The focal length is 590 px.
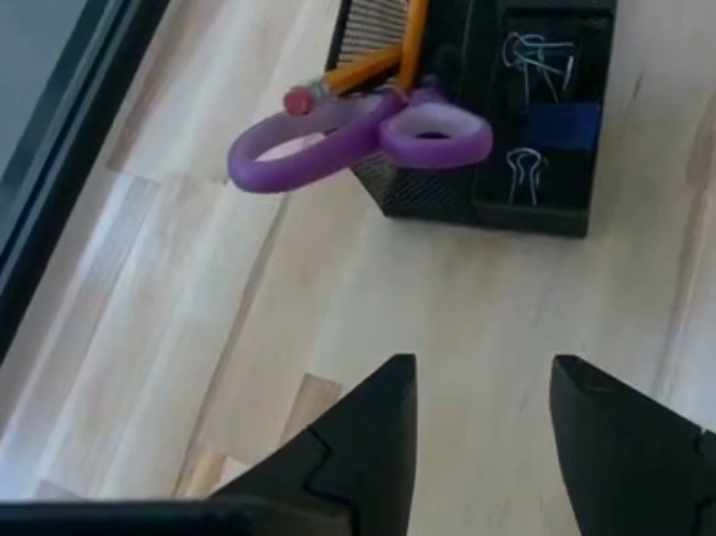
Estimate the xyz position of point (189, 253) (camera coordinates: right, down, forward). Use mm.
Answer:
(-99, -9, 370)

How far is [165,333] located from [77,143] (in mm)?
145

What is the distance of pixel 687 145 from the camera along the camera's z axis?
290 mm

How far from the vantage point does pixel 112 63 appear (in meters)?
0.413

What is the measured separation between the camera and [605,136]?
1.003 ft

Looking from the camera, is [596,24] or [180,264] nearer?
[596,24]

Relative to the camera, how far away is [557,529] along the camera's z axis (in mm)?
264

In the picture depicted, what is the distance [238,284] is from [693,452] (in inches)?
12.14

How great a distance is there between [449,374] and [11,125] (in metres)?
1.697

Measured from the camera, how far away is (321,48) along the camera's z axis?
380 mm

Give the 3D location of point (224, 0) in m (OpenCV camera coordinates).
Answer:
(-0.089, -0.182, 0.416)

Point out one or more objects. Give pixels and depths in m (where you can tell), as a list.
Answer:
- black mesh organizer [522, 143]
- orange pencil [416, 8]: 0.253 m

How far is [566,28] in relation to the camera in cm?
28.4

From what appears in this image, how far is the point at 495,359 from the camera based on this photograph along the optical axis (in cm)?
29.4

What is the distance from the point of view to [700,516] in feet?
0.177

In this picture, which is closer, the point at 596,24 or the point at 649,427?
the point at 649,427

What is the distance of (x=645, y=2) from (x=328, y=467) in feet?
1.145

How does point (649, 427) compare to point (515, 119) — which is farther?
point (515, 119)
